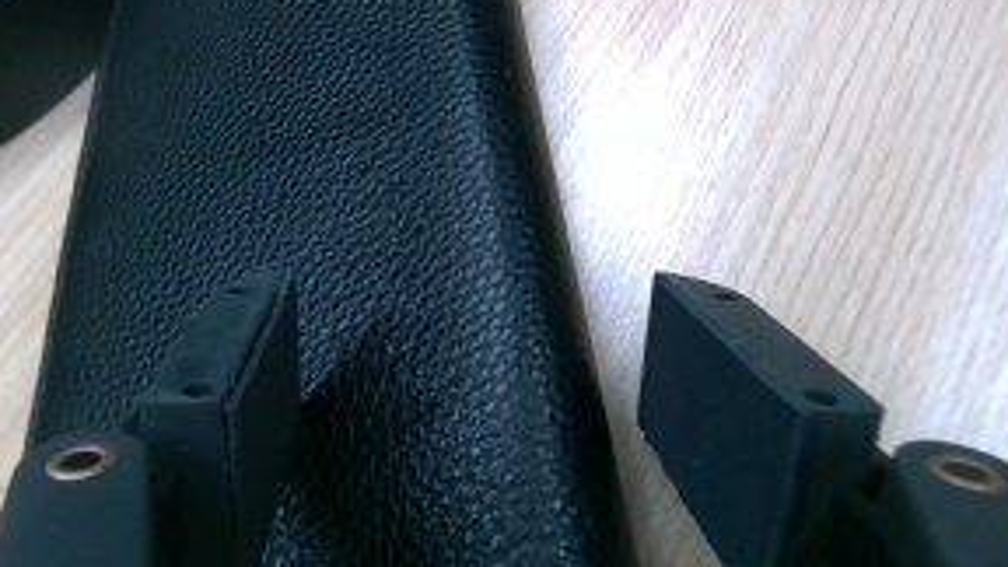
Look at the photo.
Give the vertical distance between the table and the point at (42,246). 0.0 cm
